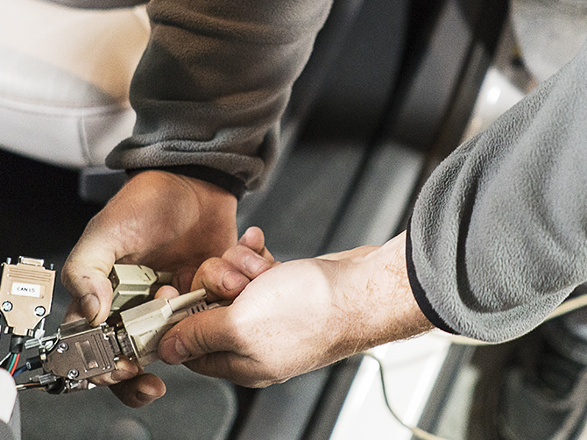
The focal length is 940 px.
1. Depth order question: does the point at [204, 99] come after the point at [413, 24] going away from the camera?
No
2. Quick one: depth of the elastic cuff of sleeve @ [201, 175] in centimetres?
71
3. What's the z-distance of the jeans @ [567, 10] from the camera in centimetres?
108
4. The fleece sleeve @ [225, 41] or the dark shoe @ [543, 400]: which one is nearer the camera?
fleece sleeve
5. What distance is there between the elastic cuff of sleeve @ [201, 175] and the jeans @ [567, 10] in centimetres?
55
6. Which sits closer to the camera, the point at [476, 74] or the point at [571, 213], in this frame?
point at [571, 213]
